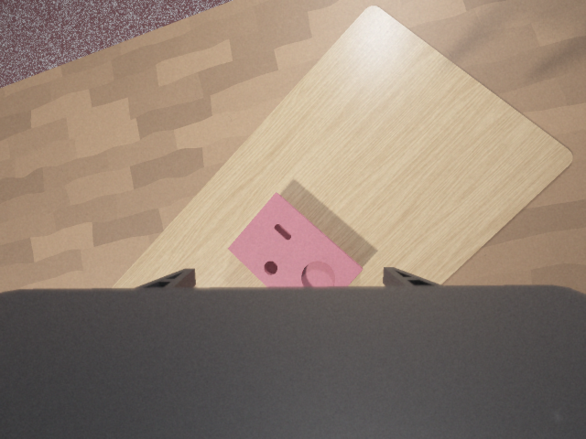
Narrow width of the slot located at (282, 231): 0.009 meters
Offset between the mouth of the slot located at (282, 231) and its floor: 0.006 meters
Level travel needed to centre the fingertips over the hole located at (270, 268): 0.064 meters
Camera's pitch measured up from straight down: 11°
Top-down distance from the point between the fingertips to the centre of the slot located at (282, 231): 0.051 meters
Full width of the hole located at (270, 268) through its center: 0.017 meters
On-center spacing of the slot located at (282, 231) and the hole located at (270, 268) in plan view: 0.047 meters
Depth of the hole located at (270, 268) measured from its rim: 0.012 meters
